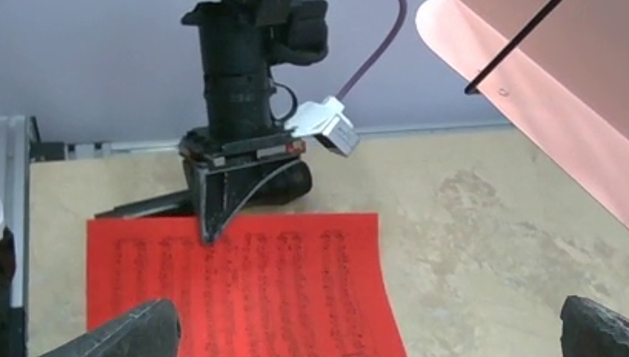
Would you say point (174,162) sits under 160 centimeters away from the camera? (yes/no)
yes
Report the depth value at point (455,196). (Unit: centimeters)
approximately 82.0 centimeters
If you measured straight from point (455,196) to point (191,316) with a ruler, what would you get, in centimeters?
approximately 35.6 centimeters
